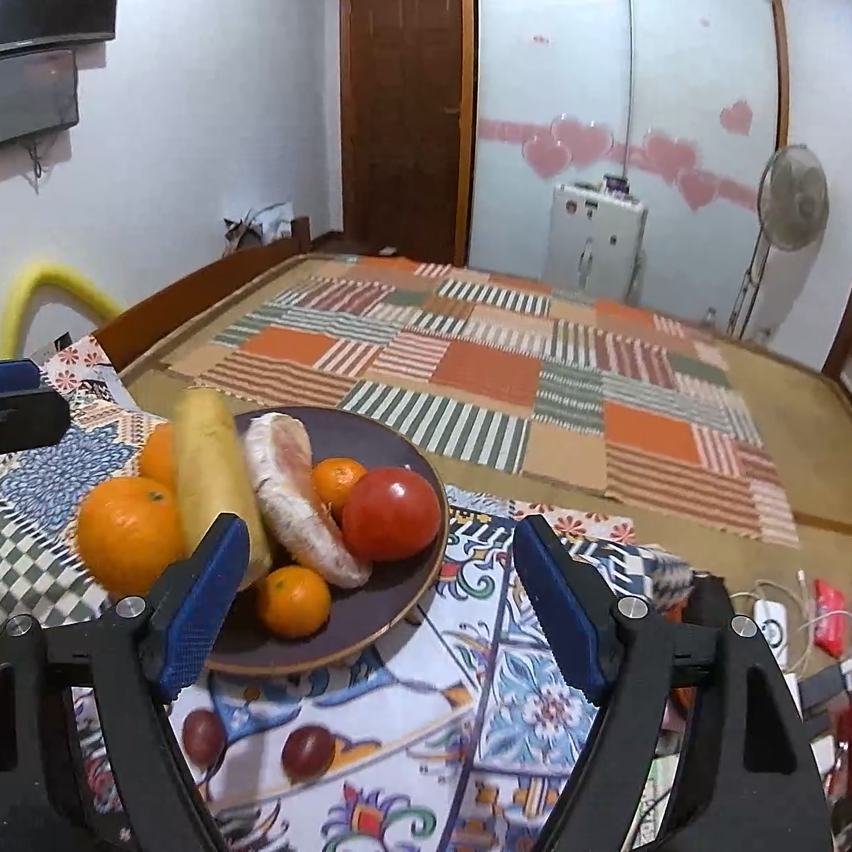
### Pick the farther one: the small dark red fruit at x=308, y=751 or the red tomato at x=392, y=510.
The red tomato

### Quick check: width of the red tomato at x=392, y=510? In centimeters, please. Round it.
5 cm

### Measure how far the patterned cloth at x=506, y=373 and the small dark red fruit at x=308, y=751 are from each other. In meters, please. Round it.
0.69 m

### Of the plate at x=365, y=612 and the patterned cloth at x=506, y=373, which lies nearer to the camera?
The plate

